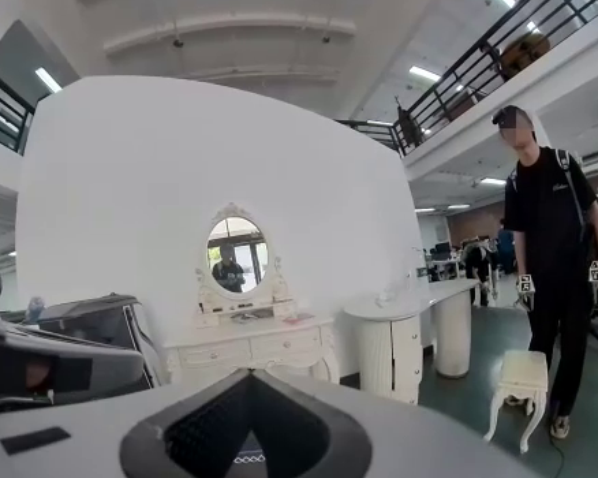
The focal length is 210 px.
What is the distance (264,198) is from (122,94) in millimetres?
1738

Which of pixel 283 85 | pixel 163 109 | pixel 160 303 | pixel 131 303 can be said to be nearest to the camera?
pixel 131 303

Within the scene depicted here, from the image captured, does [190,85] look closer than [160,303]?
No

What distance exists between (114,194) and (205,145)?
82.3 cm

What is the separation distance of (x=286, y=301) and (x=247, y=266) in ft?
1.225

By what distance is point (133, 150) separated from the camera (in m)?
1.290

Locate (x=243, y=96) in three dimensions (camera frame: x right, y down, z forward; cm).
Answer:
(-44.9, -134.4, 172.3)

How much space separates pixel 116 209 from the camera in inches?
46.14

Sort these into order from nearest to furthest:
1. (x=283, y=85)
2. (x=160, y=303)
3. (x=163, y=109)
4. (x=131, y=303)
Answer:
(x=131, y=303) → (x=160, y=303) → (x=163, y=109) → (x=283, y=85)

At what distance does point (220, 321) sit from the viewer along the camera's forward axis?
4.019 feet

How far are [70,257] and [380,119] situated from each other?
6.384 metres

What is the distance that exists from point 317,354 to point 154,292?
3.817 ft

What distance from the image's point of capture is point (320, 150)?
5.980 ft

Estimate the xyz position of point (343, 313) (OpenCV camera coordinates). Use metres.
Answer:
(0.362, 0.572, 1.575)

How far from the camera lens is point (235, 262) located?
144.1 centimetres

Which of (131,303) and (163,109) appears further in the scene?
(163,109)

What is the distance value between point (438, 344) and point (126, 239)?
254.8cm

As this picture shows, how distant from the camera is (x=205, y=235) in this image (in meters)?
1.379

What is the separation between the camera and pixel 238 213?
58.34 inches

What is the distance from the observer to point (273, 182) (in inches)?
63.79

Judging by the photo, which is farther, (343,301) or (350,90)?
(350,90)

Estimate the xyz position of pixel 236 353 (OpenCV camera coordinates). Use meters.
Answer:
(-0.316, 0.611, 0.962)

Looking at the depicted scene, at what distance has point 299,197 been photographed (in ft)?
5.448
